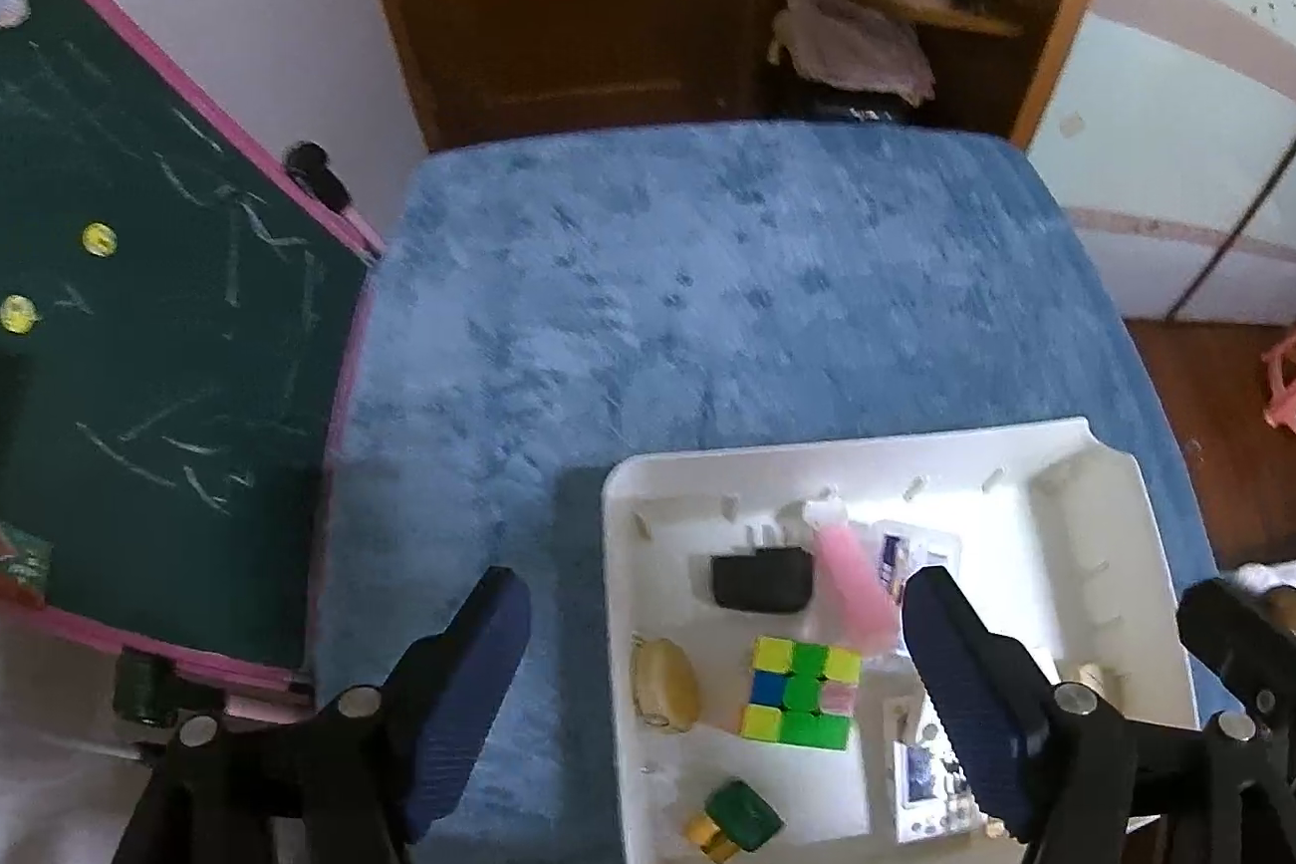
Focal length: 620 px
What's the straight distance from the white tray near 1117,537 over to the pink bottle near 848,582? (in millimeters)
177 mm
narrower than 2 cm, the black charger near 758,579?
Nope
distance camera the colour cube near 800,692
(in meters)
0.273 m
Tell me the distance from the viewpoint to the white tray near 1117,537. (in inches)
12.3 in
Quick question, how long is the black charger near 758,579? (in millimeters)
58 mm
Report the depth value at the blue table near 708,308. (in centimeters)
44.7 cm
